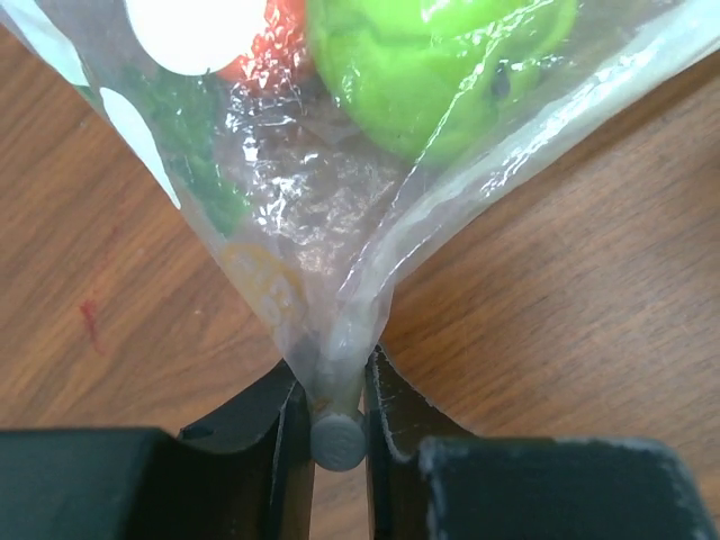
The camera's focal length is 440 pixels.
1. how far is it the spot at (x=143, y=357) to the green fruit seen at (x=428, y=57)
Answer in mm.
About 174 millimeters
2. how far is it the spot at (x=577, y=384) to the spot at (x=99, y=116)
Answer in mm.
About 227 millimeters
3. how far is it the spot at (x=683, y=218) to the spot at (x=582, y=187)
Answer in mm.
About 31 millimeters
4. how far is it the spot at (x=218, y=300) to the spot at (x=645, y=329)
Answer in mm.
About 160 millimeters
